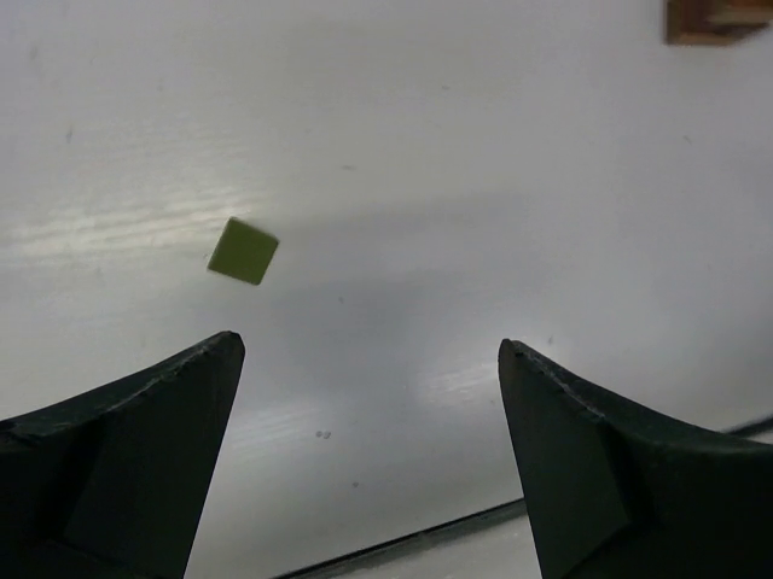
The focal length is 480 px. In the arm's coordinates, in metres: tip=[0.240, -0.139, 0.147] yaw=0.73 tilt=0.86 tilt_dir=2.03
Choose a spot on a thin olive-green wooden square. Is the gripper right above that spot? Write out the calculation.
Thin olive-green wooden square: at (243, 251)
Going straight down, the gripper lands at: (309, 308)
Error right in the image ≈ -0.037 m
Error up in the image ≈ 0.033 m
Image right, in the arm's axes = (cos(yaw), sin(yaw)) = (cos(0.73), sin(0.73)) = (0.745, 0.667)
Image up, in the arm's axes = (-sin(yaw), cos(yaw)) = (-0.667, 0.745)
Move = error right × image right + error up × image up = -0.037 × (0.745, 0.667) + 0.033 × (-0.667, 0.745) = (-0.050, 0.000) m
Goal = tip + move = (0.240, -0.139) + (-0.050, 0.000) = (0.190, -0.139) m
Length of the move = √((-0.050)² + 0.000²) = 0.050 m
Lined up (within 0.02 m)? 0.050 ≥ 0.02, so no
